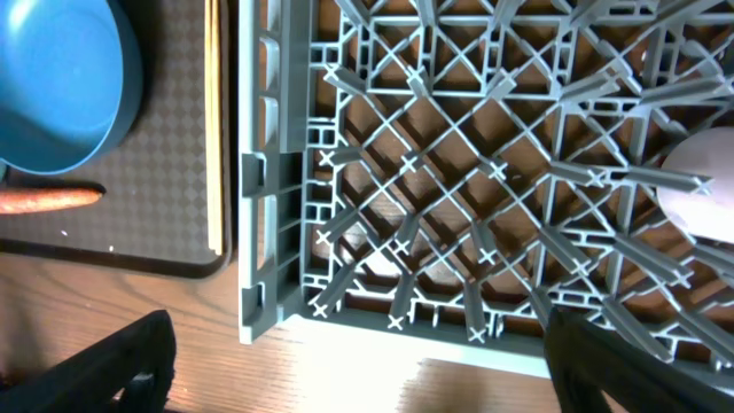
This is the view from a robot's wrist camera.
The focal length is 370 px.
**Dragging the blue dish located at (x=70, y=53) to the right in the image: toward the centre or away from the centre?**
Toward the centre.

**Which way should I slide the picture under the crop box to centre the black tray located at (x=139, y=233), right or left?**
Right.

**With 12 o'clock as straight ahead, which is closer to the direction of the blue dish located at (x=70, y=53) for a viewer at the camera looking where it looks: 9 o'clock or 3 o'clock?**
9 o'clock.

